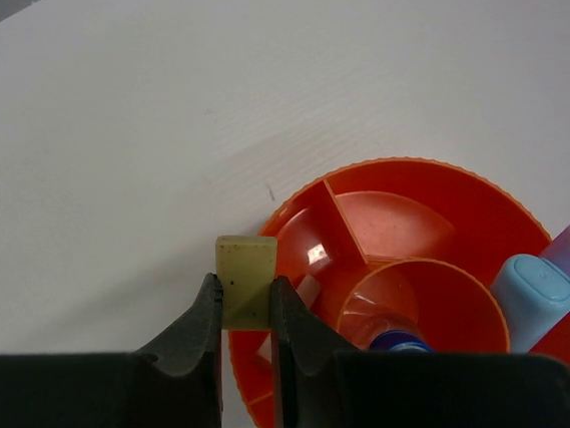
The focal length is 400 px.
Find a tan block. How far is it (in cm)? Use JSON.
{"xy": [246, 275], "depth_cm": 14.0}
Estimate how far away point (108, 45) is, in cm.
28.9
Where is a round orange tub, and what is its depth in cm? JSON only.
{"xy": [400, 185], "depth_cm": 21.4}
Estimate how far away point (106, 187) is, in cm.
27.9
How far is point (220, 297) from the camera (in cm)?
12.0
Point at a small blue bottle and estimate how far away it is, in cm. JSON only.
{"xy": [400, 342], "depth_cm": 13.6}
